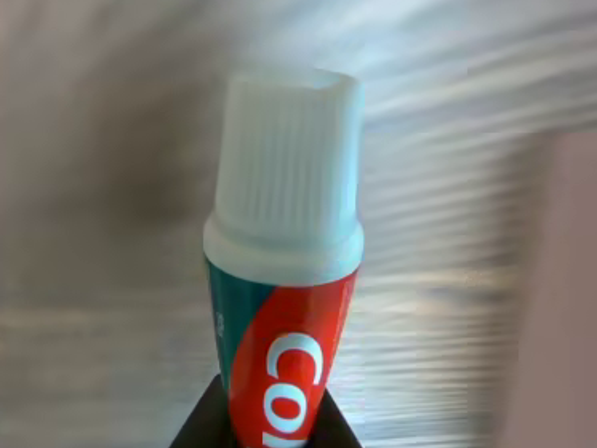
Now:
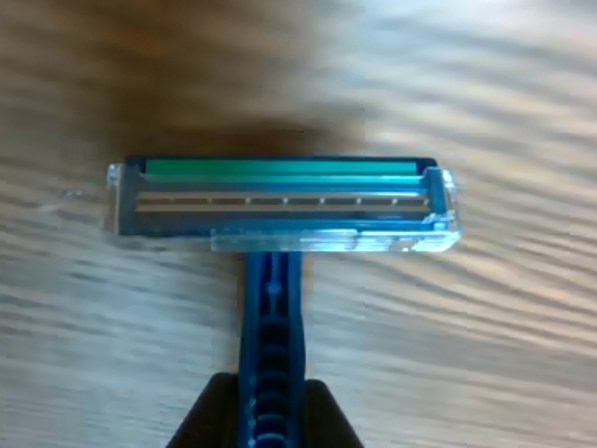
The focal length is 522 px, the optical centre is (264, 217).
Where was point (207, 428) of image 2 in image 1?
on the gripper
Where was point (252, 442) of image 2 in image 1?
moved
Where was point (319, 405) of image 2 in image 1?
on the gripper
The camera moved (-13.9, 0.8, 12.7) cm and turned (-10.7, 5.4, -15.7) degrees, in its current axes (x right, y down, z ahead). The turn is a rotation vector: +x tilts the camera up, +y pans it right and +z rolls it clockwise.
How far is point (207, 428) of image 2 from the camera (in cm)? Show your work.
In image 1: it moves with the camera, so can't triangulate
Estimated depth ≈ 7.1 cm
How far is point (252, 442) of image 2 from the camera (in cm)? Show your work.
In image 1: it moved, so can't triangulate
Estimated depth ≈ 7.9 cm
